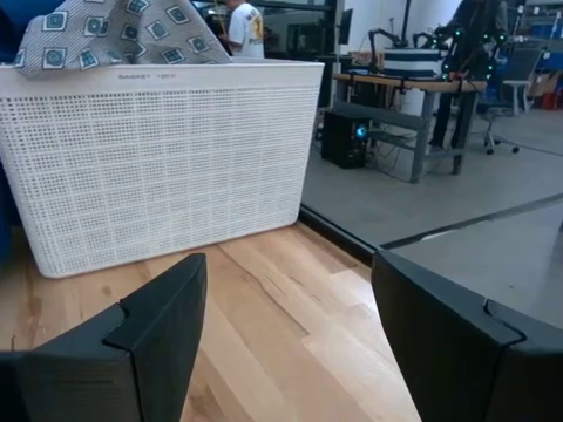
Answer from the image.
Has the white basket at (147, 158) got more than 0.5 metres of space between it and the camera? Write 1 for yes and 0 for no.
0

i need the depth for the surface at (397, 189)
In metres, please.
approximately 3.23 metres

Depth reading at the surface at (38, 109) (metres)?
approximately 0.32 metres

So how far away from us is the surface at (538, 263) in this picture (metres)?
approximately 2.22 metres

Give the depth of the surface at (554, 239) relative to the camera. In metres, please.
approximately 2.48 metres

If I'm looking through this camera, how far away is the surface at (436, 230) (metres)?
approximately 2.54 metres

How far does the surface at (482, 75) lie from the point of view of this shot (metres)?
approximately 3.33 metres

